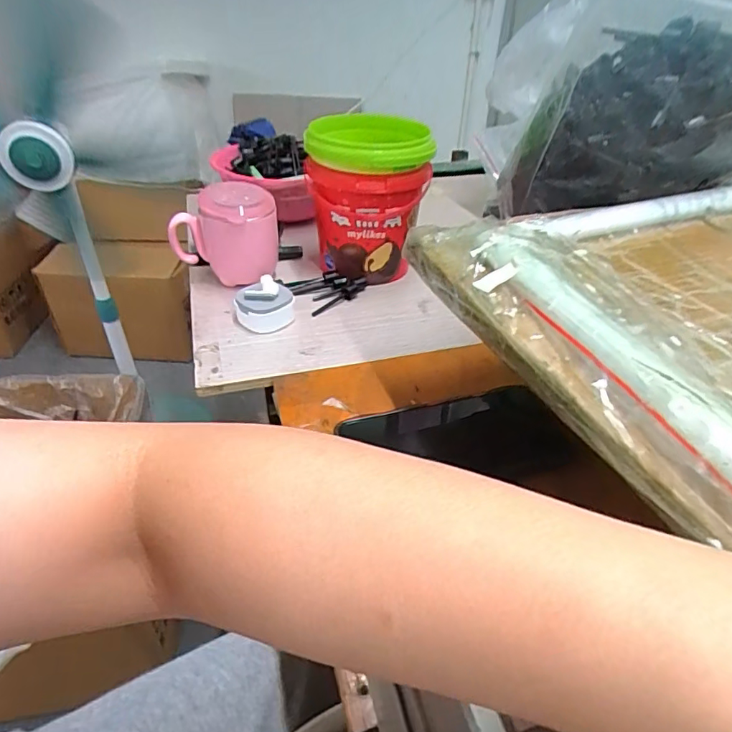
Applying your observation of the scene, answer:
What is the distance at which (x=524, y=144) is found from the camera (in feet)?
1.48

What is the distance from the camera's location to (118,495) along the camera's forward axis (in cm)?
15.1

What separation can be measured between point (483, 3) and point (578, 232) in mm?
1553

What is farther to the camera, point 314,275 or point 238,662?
point 314,275

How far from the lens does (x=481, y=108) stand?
174.2 cm

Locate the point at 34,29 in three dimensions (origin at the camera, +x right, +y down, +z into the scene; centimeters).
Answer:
(-44.4, -45.0, 66.9)

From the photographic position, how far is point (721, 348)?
9.73 inches

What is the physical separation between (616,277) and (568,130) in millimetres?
159

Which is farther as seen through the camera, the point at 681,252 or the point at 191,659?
the point at 191,659

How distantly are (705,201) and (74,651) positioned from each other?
2.429 feet

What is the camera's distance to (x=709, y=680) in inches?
3.28

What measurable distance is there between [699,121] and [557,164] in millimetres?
99

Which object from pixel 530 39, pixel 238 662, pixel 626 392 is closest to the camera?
pixel 626 392

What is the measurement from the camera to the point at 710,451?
6.93 inches

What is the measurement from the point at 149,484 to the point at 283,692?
34.4cm

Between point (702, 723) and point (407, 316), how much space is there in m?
0.46

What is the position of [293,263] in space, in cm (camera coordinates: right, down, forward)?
(-8.8, -12.5, 61.0)

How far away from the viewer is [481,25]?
5.068 ft

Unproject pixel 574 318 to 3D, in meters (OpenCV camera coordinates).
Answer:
(0.103, -0.023, 0.246)

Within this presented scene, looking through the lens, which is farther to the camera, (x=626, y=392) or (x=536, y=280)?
(x=536, y=280)

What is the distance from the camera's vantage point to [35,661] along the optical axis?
53.7cm

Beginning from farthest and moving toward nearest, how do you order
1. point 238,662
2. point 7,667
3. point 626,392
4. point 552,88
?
point 7,667 > point 552,88 > point 238,662 > point 626,392

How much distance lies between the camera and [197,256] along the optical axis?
0.56 m
